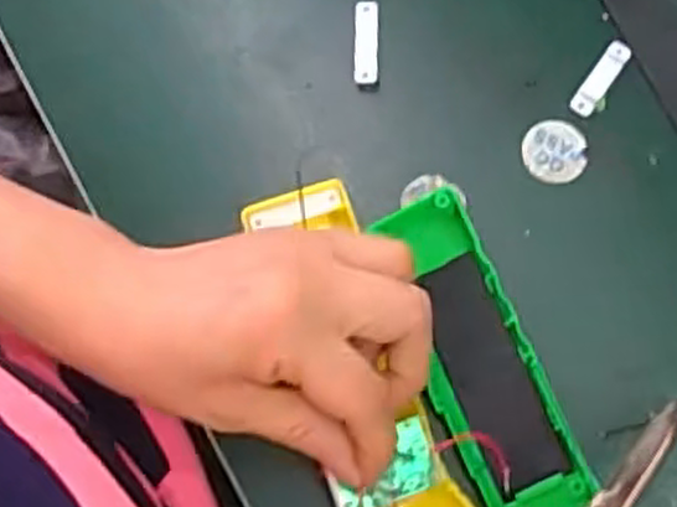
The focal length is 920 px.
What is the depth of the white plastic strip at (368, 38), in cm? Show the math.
Edge pixels: (366, 0), (365, 87)
Real size ≈ 3.7 cm
Size in pixels = √((366 − 365)² + (87 − 0)²) = 87 px
Distance from the camera = focal length × real size / size in pixels = 920 × 3.7 / 87 = 39.1 cm
